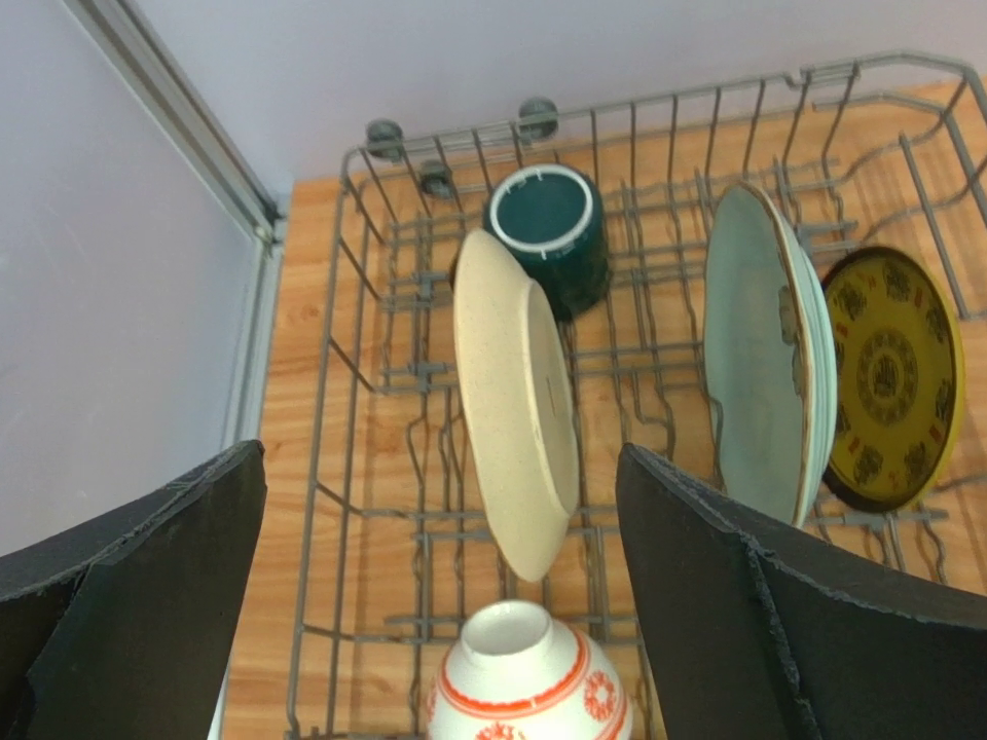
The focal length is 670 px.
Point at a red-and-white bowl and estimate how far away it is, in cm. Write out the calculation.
Position in the image: (526, 678)
Edge pixels: (440, 670), (615, 670)
Apparent span = 615 - 440 = 175 px
Actual span ≈ 9.2 cm
Distance = focal length * actual span / apparent span = 670 * 9.2 / 175 = 35.2 cm
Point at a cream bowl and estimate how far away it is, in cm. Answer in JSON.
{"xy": [516, 401], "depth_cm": 31.4}
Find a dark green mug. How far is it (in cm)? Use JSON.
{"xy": [549, 232], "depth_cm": 44.9}
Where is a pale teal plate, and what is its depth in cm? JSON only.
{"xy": [758, 371], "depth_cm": 38.1}
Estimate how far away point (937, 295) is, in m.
0.320
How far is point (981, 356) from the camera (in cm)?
44.0
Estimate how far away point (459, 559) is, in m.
0.460
